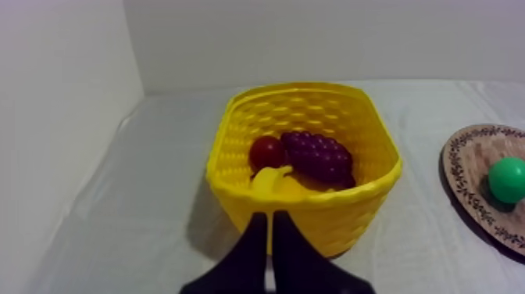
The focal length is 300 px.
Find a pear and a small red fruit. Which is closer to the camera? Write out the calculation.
Pear: pixel (508, 180), depth: about 29.1 cm
Small red fruit: pixel (266, 151), depth: about 41.2 cm
Depths: 29.1 < 41.2
Answer: pear
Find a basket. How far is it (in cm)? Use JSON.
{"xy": [305, 207], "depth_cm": 23.1}
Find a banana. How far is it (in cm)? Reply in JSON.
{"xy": [271, 183], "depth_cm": 37.4}
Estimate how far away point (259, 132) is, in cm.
43.8
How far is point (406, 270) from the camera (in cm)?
27.2
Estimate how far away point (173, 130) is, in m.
0.57
